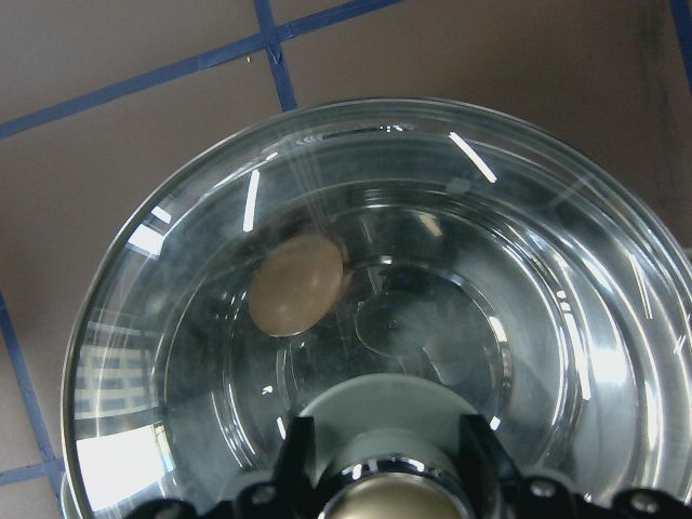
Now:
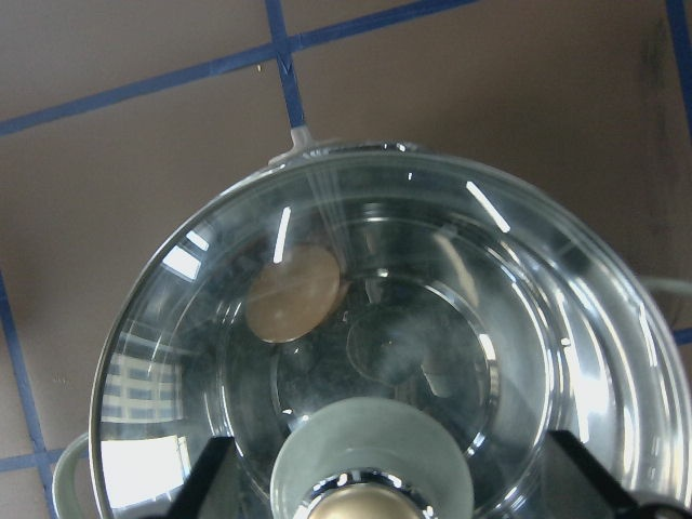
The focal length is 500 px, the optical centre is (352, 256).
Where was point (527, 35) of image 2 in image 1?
[521, 10]
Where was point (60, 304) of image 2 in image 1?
[60, 311]
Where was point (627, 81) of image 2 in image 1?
[626, 52]
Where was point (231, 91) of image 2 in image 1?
[222, 84]
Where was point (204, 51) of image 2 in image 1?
[192, 45]
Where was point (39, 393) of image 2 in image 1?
[44, 401]
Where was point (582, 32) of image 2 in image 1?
[577, 5]
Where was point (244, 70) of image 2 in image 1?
[234, 63]
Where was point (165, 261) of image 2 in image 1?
moved
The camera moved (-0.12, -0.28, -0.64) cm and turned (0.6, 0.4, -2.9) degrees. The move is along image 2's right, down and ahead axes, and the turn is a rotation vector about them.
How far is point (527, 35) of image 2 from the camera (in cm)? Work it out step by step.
Match in image 1: (521, 10)
Lens distortion: small
Without the rotation = (521, 10) rotated by (-0.6, -0.4, 2.9) degrees = (528, 26)
Shift in y = 26 − 35 = -9 px, too small to triangulate
Depth ≈ 30.6 cm
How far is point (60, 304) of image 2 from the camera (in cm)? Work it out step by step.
Match in image 1: (60, 311)
Lens distortion: small
Without the rotation = (60, 311) rotated by (-0.6, -0.4, 2.9) degrees = (52, 302)
Shift in x = 52 − 60 = -8 px, too small to triangulate
Depth ≈ 35.1 cm
